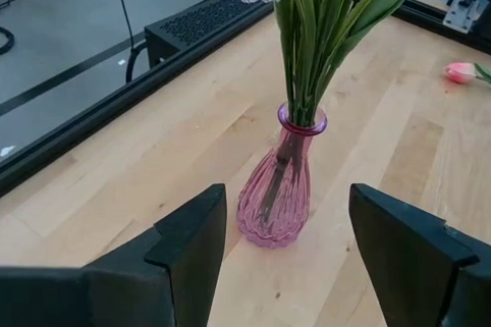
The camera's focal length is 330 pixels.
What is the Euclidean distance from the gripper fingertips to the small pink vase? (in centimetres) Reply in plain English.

The fingertips are 16.9 centimetres from the small pink vase.

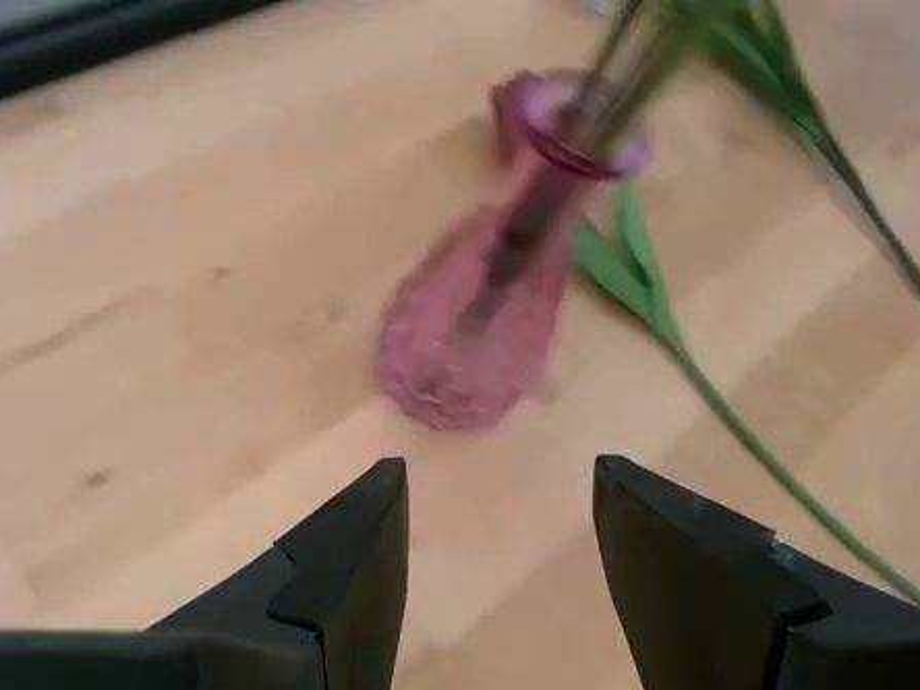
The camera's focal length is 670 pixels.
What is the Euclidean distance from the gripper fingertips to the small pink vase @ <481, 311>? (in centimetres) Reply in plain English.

The fingertips are 12.3 centimetres from the small pink vase @ <481, 311>.

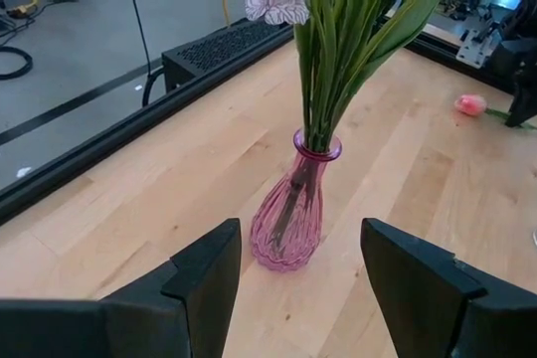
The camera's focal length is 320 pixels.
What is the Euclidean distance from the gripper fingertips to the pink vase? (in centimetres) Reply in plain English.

The fingertips are 16.7 centimetres from the pink vase.

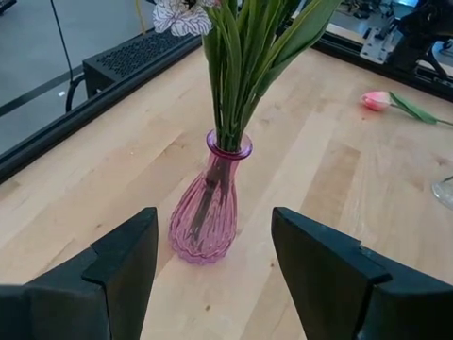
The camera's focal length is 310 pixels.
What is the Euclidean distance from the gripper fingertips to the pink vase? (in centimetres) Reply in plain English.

The fingertips are 17.1 centimetres from the pink vase.

